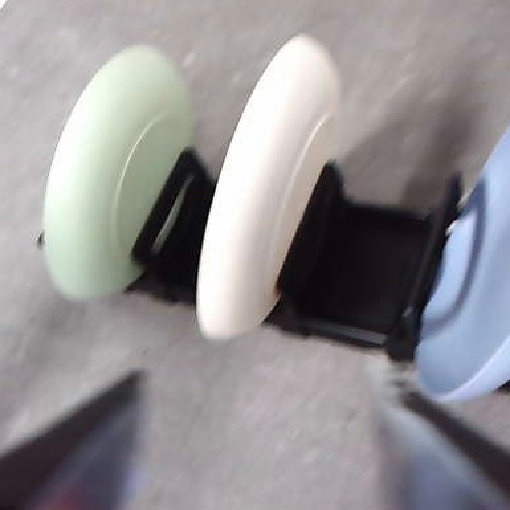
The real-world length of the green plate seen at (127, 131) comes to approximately 19.1 cm.
